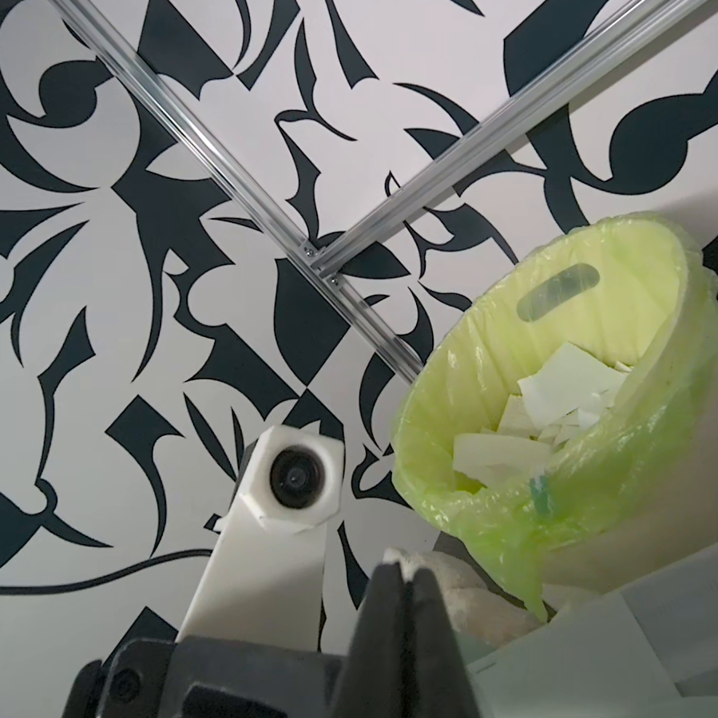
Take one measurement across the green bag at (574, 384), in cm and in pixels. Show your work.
True size ≈ 22.9 cm
Edges: (447, 531), (696, 245)
Size in pixels = √((696 − 447)² + (531 − 245)²) = 379 px
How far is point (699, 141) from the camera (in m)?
0.482
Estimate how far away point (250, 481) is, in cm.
19.1
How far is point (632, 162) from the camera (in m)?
0.524
